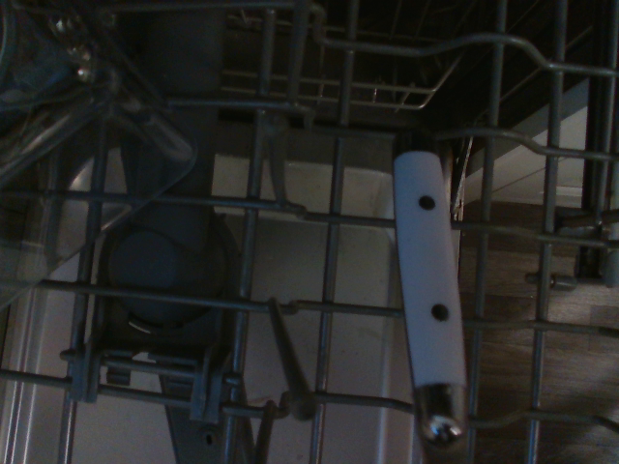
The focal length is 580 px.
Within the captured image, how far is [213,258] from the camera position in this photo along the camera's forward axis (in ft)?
0.666

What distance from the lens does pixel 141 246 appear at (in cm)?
19.0

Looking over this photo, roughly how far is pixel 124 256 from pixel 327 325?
0.071m

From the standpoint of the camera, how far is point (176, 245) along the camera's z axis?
191 millimetres

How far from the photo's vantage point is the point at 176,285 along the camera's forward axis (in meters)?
0.190

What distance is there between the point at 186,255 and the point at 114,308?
34 mm

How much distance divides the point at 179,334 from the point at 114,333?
2.2cm

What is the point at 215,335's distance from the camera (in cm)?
20.4

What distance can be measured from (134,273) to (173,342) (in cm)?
3.0

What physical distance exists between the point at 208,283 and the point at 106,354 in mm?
39

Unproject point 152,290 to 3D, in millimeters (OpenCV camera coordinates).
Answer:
(-50, 20, 185)

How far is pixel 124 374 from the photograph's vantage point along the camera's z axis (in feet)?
0.630

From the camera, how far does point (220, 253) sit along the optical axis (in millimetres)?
208

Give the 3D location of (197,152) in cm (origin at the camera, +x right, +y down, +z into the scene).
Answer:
(-3.7, -2.4, 19.1)

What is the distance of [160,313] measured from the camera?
0.659 feet

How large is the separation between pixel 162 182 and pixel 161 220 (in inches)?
0.57

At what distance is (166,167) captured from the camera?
0.185 meters

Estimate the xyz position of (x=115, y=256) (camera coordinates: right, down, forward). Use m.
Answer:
(-0.063, 0.010, 0.191)
